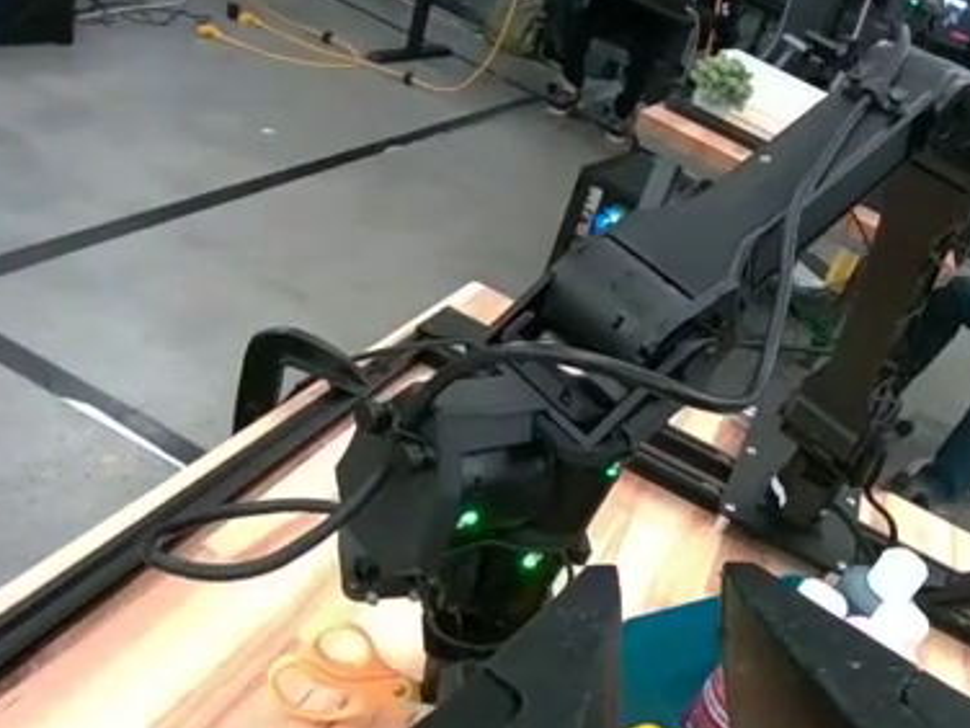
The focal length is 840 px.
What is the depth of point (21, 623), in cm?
43.1
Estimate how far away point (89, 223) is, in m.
2.360
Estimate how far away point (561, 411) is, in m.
0.342
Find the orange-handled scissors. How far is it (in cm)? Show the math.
Position in the image: (331, 687)
Endpoints: (275, 694), (383, 660)
Apparent size = sqrt((383 - 275)^2 + (694 - 660)^2) = 113 px
True size: about 6.3 cm
Depth = focal length * true size / apparent size = 840 * 6.3 / 113 = 46.8 cm
